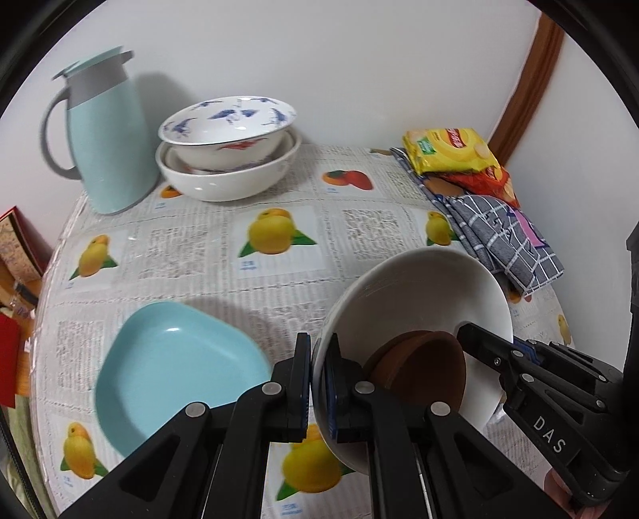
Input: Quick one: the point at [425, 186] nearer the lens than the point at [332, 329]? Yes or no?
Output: no
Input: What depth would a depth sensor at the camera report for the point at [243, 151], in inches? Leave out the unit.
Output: 9.2
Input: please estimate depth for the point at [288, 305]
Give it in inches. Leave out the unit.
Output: 9.2
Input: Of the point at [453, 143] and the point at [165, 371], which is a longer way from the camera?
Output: point at [453, 143]
